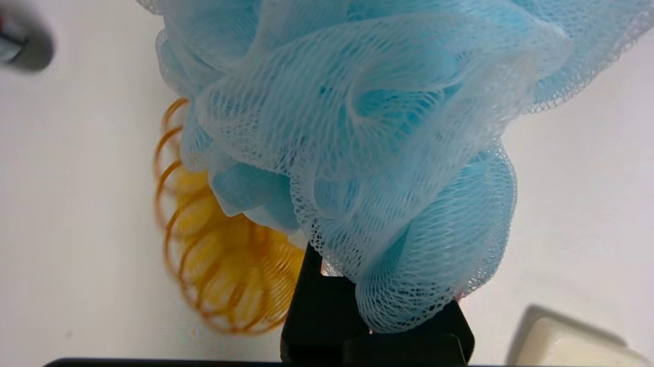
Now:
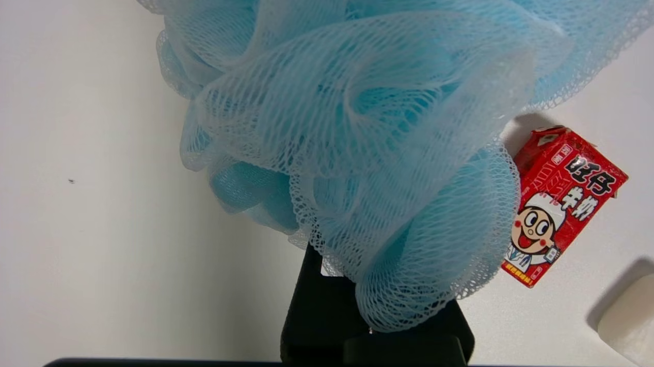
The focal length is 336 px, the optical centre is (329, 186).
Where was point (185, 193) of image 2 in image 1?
[154, 325]
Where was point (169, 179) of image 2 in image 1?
[141, 316]
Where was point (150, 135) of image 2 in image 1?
[122, 285]
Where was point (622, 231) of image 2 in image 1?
[506, 286]
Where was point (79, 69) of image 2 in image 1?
[64, 246]
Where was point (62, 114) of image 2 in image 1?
[54, 282]
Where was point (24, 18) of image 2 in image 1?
[21, 218]
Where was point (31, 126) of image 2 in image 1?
[30, 296]
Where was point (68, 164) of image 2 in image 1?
[61, 319]
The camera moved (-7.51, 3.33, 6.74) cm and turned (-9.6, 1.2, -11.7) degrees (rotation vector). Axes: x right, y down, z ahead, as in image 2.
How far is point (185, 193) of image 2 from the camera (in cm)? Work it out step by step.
Match in image 1: (154, 325)
Lens distortion: small
Corrected for the turn = (154, 325) rotated by (9.6, -1.2, 11.7) degrees = (135, 227)
Parallax in x = 135 - 185 = -50 px
Pixels from centre = 135 - 329 = -194 px
Depth = (focal length × move right - pixels from centre × move ahead) / parallax = (336 × (-7.51) - (-194) × 6.74) / (-50) = (-2523.36 - (-1307.56)) / (-50) = -1215.8 / (-50) = 24.3 cm
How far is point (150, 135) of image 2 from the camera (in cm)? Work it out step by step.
Match in image 1: (122, 285)
Lens distortion: small
Corrected for the turn = (122, 285) rotated by (9.6, -1.2, 11.7) degrees = (107, 184)
Parallax in y = 184 - 135 = 49 px
Pixels from centre = 184 - 186 = -2 px
Depth = (focal length × move down - pixels from centre × move ahead) / parallax = (336 × 3.33 - (-2) × 6.74) / 49 = (1118.88 - (-13.48)) / 49 = 1132.36 / 49 = 23.1 cm
